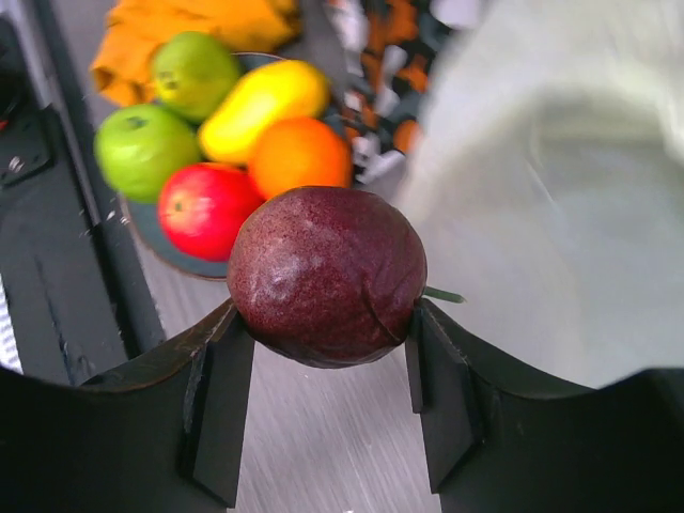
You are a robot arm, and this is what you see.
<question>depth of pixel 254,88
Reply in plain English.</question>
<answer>The estimated depth of pixel 254,88 from the camera is 33.0 cm.</answer>
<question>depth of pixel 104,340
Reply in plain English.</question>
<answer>The estimated depth of pixel 104,340 from the camera is 38.8 cm.</answer>
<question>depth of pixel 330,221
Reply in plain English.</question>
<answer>The estimated depth of pixel 330,221 from the camera is 11.5 cm.</answer>
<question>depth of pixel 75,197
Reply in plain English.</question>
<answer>The estimated depth of pixel 75,197 from the camera is 42.0 cm.</answer>
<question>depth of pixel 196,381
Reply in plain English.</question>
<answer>The estimated depth of pixel 196,381 from the camera is 8.2 cm.</answer>
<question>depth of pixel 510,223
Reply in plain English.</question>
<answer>The estimated depth of pixel 510,223 from the camera is 34.3 cm.</answer>
